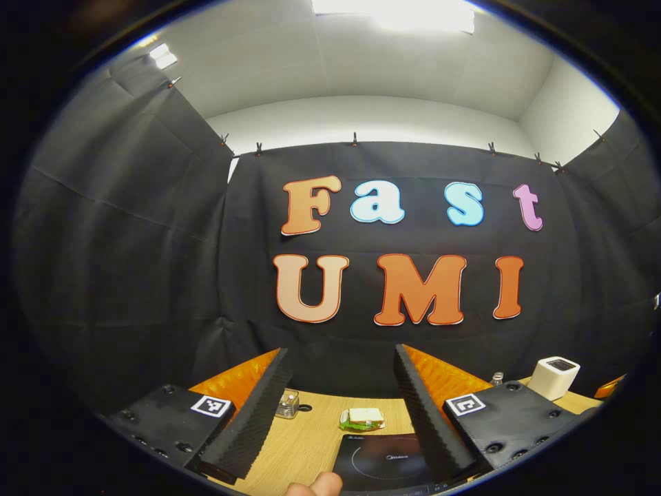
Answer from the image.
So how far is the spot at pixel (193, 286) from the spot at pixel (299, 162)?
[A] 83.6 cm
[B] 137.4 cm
[A]
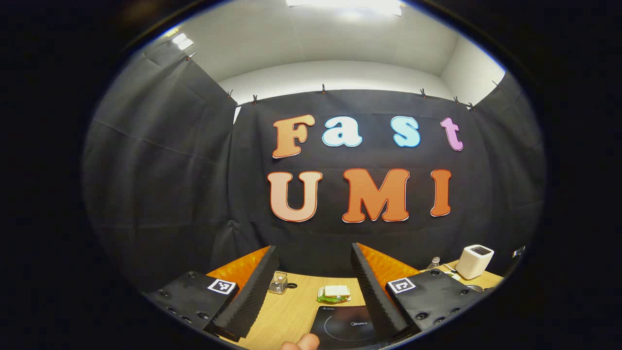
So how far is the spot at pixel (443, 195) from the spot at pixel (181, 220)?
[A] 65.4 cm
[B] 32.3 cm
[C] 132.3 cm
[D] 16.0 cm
[C]
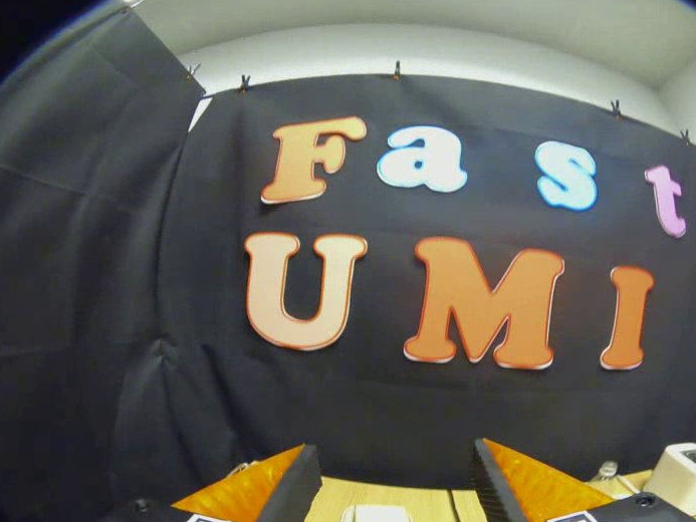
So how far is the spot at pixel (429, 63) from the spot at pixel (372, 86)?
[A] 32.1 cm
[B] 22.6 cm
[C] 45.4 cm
[A]
